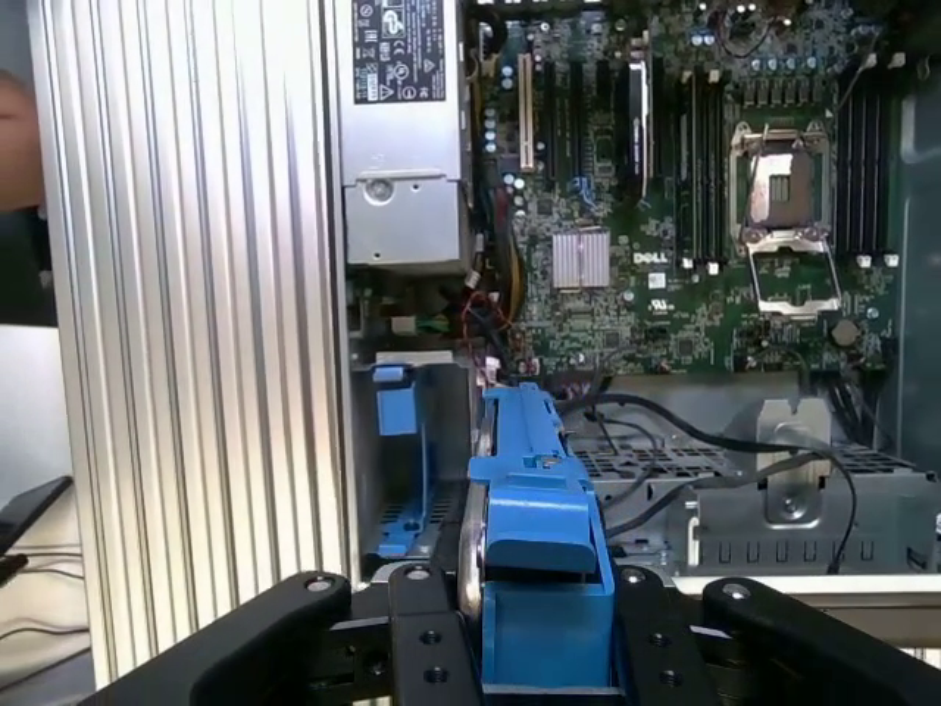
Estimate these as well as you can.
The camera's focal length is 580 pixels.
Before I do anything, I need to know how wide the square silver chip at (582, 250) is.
4 cm
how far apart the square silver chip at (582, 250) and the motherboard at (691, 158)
11 cm
